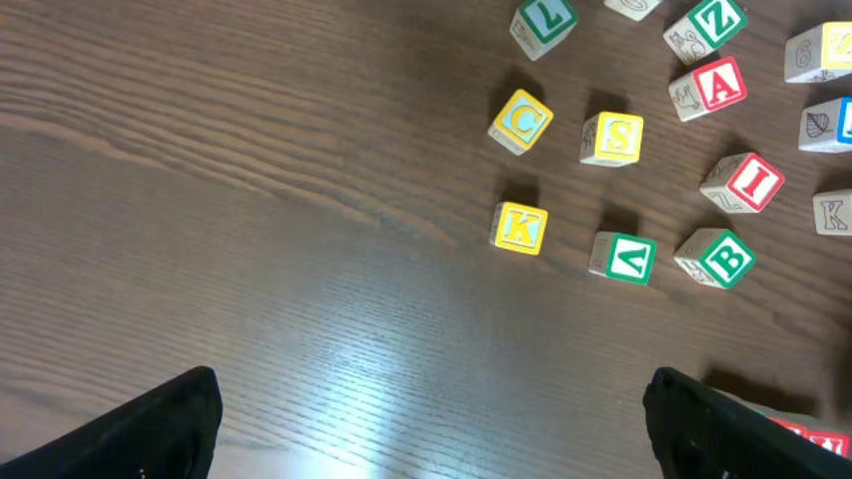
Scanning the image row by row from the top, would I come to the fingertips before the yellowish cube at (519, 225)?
No.

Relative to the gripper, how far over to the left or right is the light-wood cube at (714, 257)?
0.191 m right.

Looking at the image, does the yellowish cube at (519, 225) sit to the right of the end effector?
Yes

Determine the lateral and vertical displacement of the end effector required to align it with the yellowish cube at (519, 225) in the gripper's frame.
You'd move 0.060 m right and 0.045 m down.

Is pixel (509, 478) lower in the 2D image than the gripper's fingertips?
Yes.

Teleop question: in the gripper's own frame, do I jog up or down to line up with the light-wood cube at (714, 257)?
Move the gripper down.

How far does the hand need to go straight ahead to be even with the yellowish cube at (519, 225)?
About 0.190 m.

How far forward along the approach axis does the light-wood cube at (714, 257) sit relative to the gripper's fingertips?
0.182 m along the approach axis.

